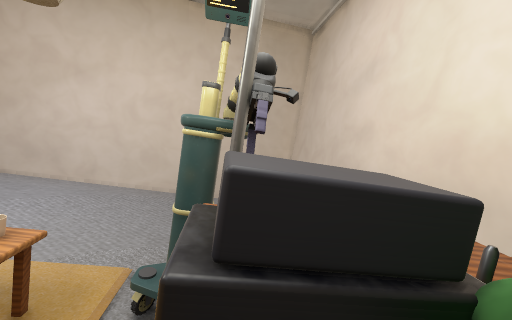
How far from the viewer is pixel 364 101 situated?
2.052 metres

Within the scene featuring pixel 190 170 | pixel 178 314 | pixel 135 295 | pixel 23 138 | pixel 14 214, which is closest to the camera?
pixel 178 314

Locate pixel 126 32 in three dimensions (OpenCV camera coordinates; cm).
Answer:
(-192.9, -189.9, 339.8)

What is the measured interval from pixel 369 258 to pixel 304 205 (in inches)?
4.47

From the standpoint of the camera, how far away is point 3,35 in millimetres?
3207

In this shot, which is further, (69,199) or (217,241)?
(69,199)

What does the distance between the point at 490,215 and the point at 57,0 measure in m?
1.686

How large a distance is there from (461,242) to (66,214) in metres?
3.186

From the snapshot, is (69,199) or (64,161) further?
(64,161)

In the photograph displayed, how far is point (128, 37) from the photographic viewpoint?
134.25 inches

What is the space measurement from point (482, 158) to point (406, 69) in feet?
2.741

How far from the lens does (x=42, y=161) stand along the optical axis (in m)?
3.474

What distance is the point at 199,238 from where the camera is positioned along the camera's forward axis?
32.4 centimetres

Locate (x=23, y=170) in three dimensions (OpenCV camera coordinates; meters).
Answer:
(-3.522, 0.159, 3.456)

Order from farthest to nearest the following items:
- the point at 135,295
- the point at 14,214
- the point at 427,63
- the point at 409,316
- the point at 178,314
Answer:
the point at 14,214 > the point at 427,63 > the point at 135,295 > the point at 409,316 > the point at 178,314

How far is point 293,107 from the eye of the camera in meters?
3.860

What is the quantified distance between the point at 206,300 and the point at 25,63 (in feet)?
15.491

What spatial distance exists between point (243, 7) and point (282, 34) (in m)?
2.746

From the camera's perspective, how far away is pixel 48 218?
230.3 centimetres

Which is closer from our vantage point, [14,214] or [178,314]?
[178,314]

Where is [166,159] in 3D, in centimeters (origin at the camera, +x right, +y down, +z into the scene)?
(-145.3, -0.8, 370.3)

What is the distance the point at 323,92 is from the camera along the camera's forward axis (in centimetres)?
300.2

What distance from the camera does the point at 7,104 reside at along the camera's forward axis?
3.320 m
